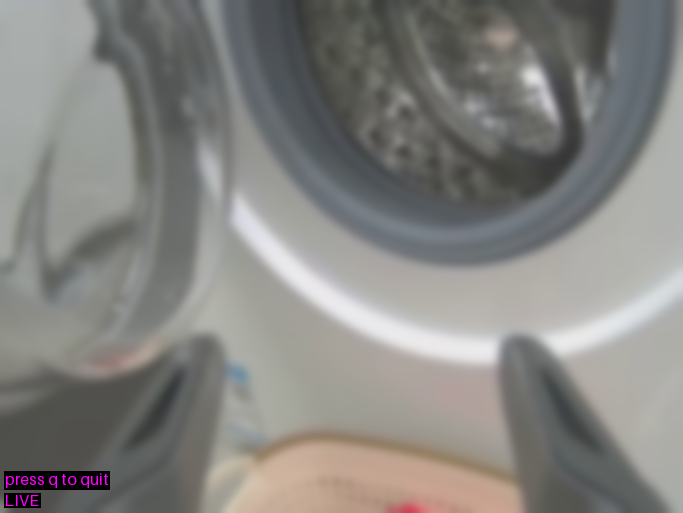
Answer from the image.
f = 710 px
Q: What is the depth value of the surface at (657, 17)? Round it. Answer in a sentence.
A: That's 16 inches.
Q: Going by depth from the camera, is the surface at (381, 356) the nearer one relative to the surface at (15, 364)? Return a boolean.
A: False
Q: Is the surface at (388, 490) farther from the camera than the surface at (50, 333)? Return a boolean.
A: True
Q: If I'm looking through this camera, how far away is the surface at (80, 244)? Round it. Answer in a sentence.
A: That's 15 inches.
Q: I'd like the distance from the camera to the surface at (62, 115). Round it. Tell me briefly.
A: Approximately 15 inches.
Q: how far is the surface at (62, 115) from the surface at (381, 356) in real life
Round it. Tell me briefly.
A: Just about 13 inches.
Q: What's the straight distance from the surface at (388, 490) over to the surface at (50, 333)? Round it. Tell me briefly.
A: Roughly 15 inches in a straight line.
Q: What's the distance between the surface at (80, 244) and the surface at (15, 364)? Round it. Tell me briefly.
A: Somewhere around 3 inches.
